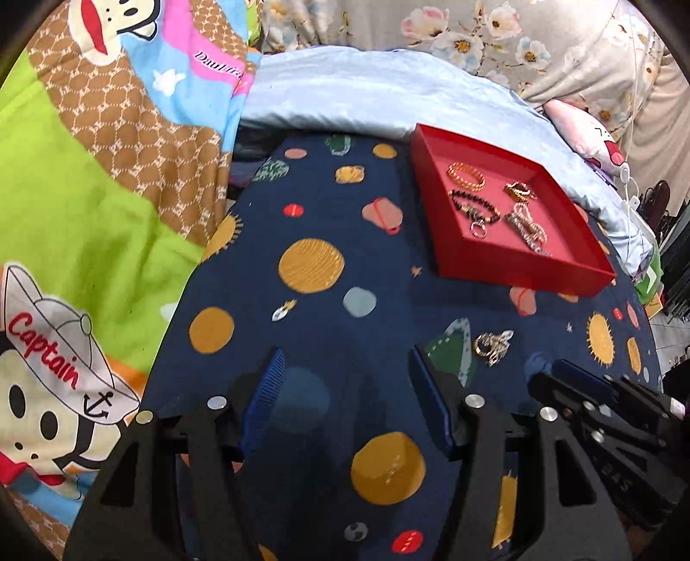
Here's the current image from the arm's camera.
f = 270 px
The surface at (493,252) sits 18.4 cm from the camera.
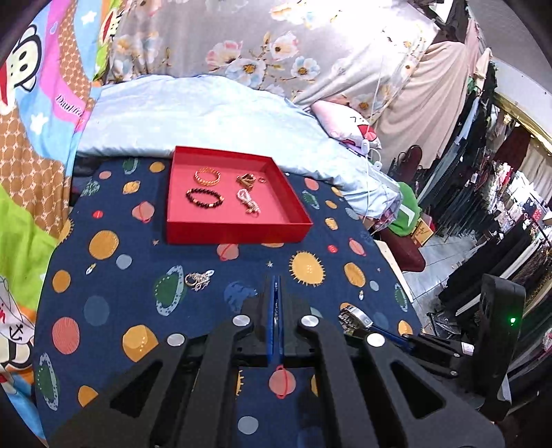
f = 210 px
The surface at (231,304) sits 26.6 cm from the camera.
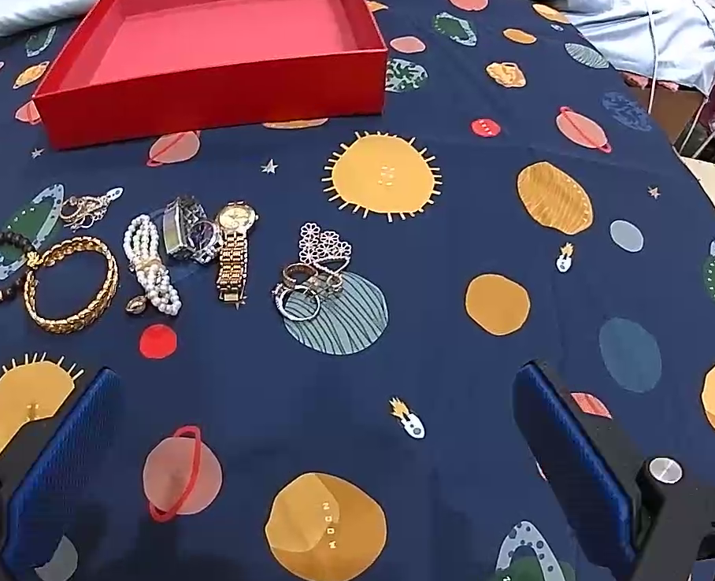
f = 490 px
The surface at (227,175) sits 28.3 cm from the camera.
